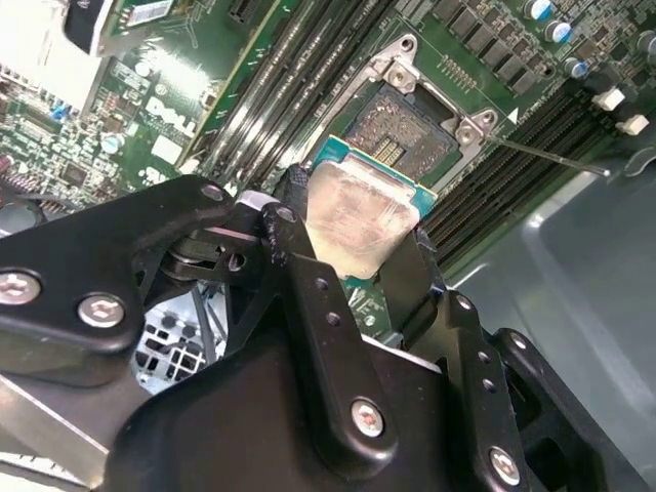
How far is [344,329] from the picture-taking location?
0.078 m

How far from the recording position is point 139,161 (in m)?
0.221

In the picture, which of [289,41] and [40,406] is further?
[289,41]

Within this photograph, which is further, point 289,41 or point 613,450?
point 289,41

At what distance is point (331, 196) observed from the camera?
141 mm

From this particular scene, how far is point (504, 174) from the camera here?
0.721 feet

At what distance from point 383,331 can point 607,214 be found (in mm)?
157

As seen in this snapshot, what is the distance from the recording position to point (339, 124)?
20.5 cm

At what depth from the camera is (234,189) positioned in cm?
21.8

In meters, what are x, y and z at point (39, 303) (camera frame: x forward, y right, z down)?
(0.057, -0.040, 0.008)

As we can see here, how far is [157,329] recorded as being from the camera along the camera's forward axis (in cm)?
29.8

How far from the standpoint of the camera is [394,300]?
14.0 cm

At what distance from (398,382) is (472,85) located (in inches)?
6.43

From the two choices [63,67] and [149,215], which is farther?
[63,67]

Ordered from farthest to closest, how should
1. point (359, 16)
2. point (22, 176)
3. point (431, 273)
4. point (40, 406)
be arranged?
point (22, 176), point (359, 16), point (431, 273), point (40, 406)

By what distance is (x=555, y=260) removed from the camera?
8.24 inches

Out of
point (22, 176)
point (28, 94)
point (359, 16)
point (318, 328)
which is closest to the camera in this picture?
point (318, 328)

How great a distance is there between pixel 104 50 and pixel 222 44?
0.219 ft

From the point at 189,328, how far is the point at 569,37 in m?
0.300

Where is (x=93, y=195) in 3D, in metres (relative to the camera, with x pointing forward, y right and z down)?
(0.234, -0.134, -0.028)

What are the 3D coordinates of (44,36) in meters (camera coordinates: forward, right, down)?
(0.177, -0.124, -0.091)

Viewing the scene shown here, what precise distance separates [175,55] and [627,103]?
0.209 m

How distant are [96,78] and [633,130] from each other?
0.832ft
